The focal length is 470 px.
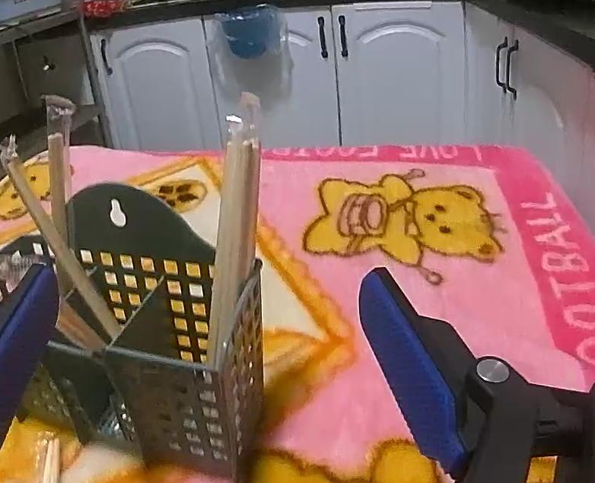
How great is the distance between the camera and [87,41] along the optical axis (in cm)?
136.6

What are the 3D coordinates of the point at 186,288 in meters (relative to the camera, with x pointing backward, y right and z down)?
(-0.273, -0.065, 0.029)

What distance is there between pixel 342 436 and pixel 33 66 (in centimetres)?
173.5

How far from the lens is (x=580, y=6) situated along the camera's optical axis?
2.227ft

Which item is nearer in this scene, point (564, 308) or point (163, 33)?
point (564, 308)

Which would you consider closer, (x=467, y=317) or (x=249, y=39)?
(x=467, y=317)

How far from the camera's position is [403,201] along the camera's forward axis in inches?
20.75

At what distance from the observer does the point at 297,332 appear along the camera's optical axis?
0.367 meters

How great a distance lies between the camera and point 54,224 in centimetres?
25.0

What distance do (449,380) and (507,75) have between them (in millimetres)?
946

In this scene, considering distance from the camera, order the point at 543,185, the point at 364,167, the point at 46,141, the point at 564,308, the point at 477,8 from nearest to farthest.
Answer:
the point at 564,308, the point at 543,185, the point at 364,167, the point at 477,8, the point at 46,141

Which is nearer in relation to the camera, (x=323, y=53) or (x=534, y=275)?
(x=534, y=275)

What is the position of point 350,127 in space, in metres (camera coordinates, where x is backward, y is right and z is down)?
(-1.470, 0.176, -0.360)

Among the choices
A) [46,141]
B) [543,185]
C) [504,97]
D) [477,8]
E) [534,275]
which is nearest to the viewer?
[534,275]

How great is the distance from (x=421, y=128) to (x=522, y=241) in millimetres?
1066

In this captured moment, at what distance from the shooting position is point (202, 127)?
5.059 feet

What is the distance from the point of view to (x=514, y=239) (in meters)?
0.443

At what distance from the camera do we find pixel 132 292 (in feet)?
0.934

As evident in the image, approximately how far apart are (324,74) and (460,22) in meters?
0.458

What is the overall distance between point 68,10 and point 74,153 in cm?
93.1

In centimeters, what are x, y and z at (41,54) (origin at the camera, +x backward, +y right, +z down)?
(-142.7, -93.4, -67.2)

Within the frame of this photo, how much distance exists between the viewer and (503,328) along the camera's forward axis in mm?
345

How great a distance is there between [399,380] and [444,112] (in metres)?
1.424
